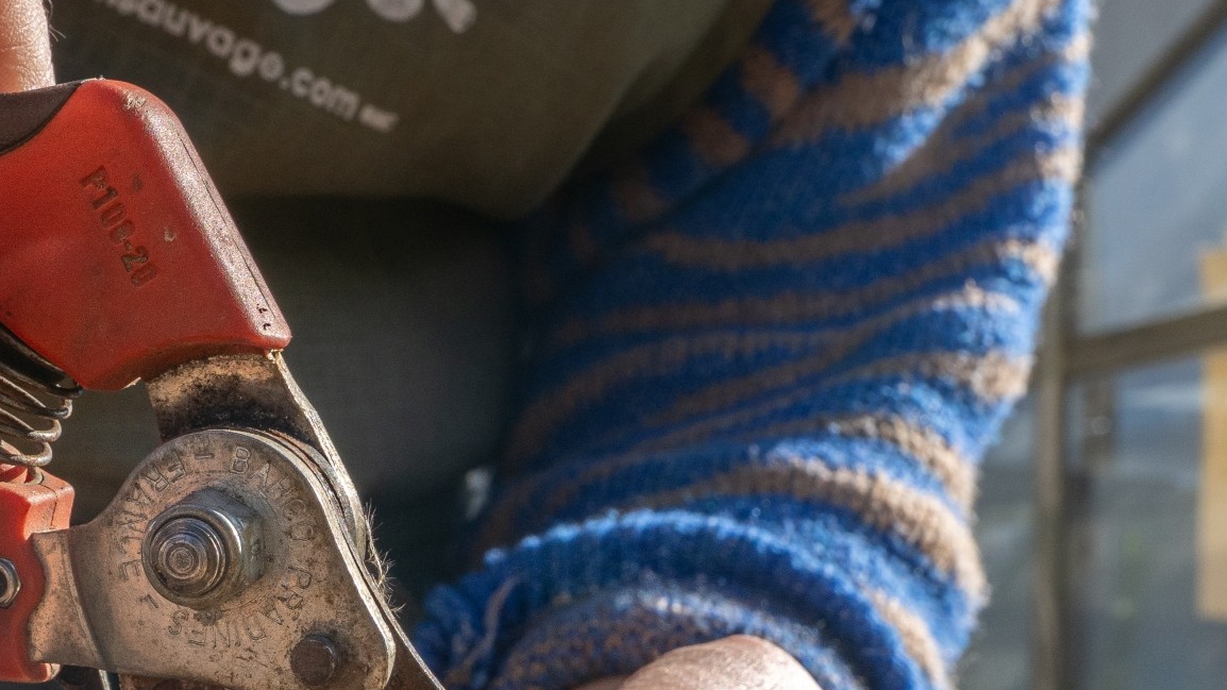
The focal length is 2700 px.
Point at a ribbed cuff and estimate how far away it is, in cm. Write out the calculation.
Pixel: (668, 611)
Endpoints: (429, 606), (934, 675)
Size in pixels = √((934 − 429)² + (675 − 606)²) = 510 px
True size ≈ 7.4 cm
Depth = focal length × true size / size in pixels = 2700 × 7.4 / 510 = 39.2 cm
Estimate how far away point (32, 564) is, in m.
0.309
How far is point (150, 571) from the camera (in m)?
0.303
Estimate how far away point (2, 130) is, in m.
0.296
